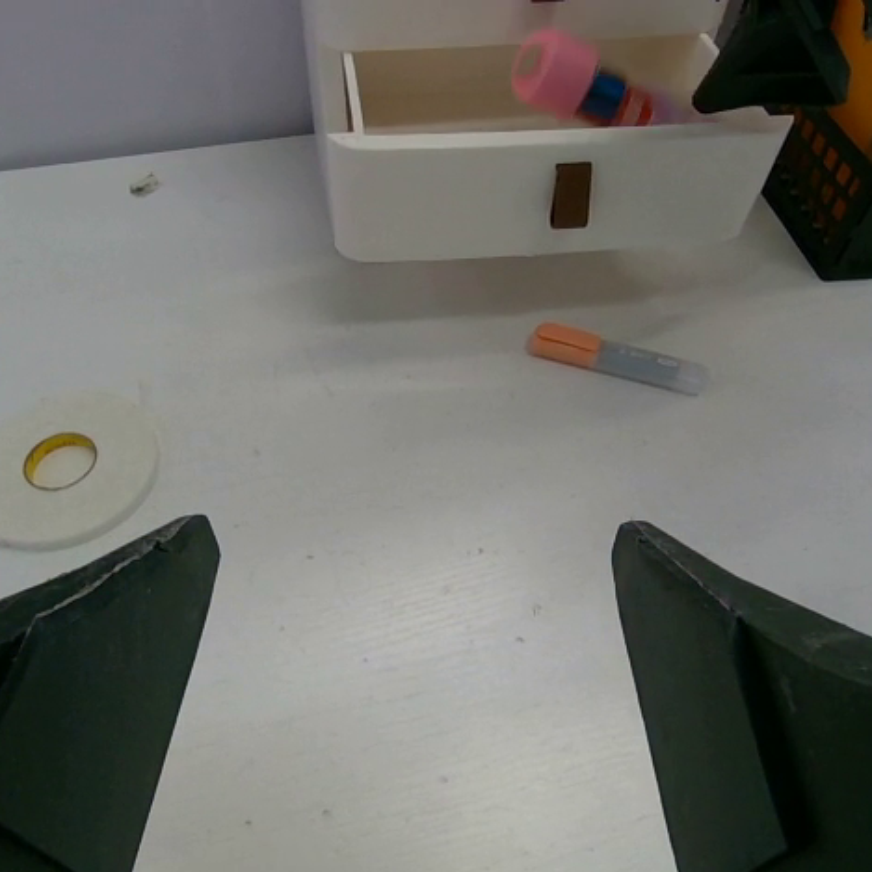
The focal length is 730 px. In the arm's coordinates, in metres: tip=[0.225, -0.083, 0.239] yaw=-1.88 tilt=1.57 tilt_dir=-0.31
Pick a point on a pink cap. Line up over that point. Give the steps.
Pink cap: at (553, 75)
Spot straight below the gripper: (401, 814)
Gap right in the picture ≈ 0.072 m
Gap up in the picture ≈ 0.350 m
Picture right, in the arm's axes = (cos(yaw), sin(yaw)) = (cos(-1.88), sin(-1.88)) = (-0.304, -0.953)
Picture up, in the arm's axes = (-sin(yaw), cos(yaw)) = (0.953, -0.304)
Move = gap right · picture right + gap up · picture up = 0.072 · (-0.304, -0.953) + 0.350 · (0.953, -0.304) = (0.312, -0.175) m
Target = tip + move = (0.225, -0.083) + (0.312, -0.175) = (0.537, -0.258) m
Distance to move = √(0.312² + (-0.175)²) = 0.358 m
Lined up before the move (within 0.02 m)? 0.358 ≥ 0.02, so no
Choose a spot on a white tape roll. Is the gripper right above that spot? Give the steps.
White tape roll: at (8, 502)
Spot straight below the gripper: (401, 814)
Gap right in the picture ≈ -0.230 m
Gap up in the picture ≈ 0.157 m
Picture right, in the arm's axes = (cos(yaw), sin(yaw)) = (cos(-1.88), sin(-1.88)) = (-0.304, -0.953)
Picture up, in the arm's axes = (-sin(yaw), cos(yaw)) = (0.953, -0.304)
Move = gap right · picture right + gap up · picture up = -0.230 · (-0.304, -0.953) + 0.157 · (0.953, -0.304) = (0.220, 0.171) m
Target = tip + move = (0.225, -0.083) + (0.220, 0.171) = (0.445, 0.088) m
Distance to move = √(0.220² + 0.171²) = 0.279 m
Lined up (within 0.02 m)? 0.279 ≥ 0.02, so no
